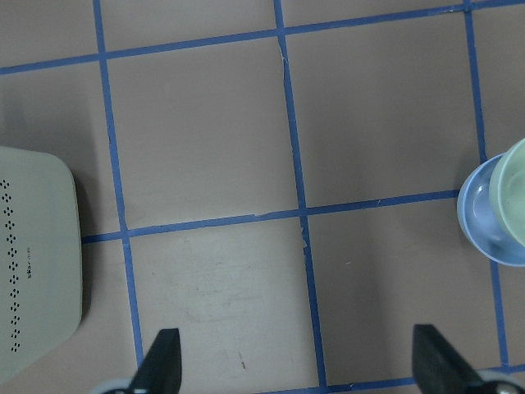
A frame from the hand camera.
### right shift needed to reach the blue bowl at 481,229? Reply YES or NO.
YES

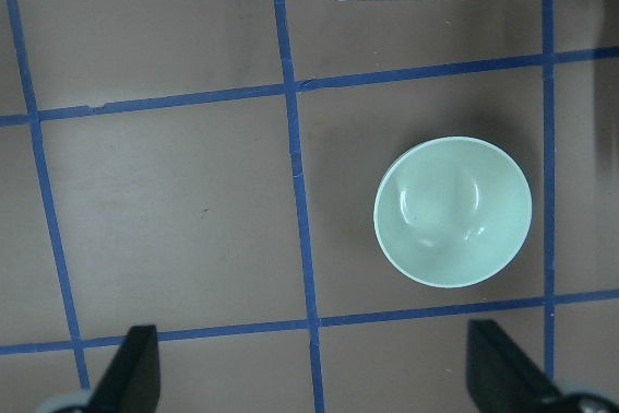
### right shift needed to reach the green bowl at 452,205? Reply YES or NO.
YES

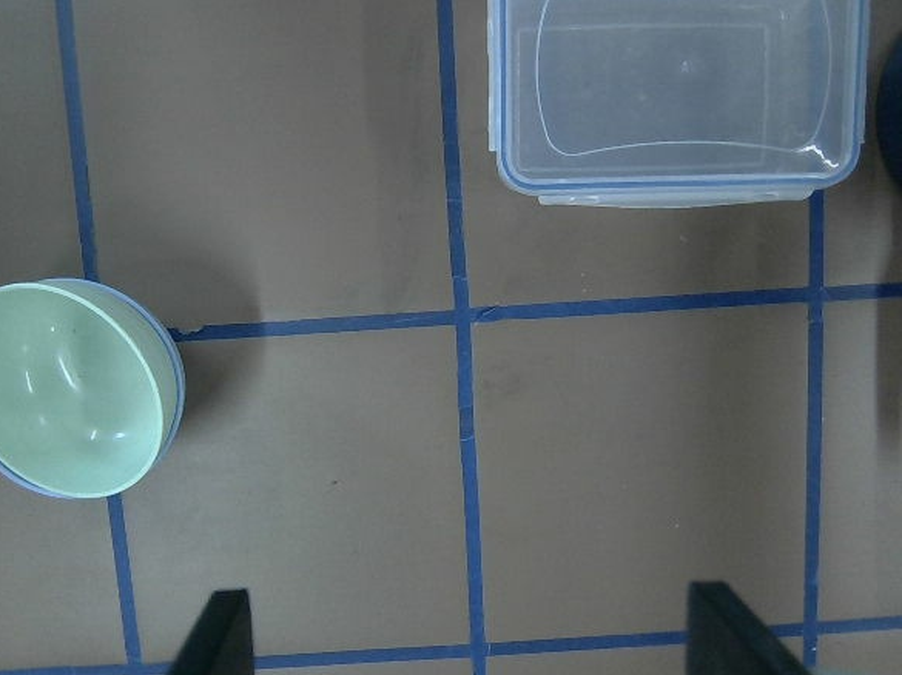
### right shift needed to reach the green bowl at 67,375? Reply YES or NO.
NO

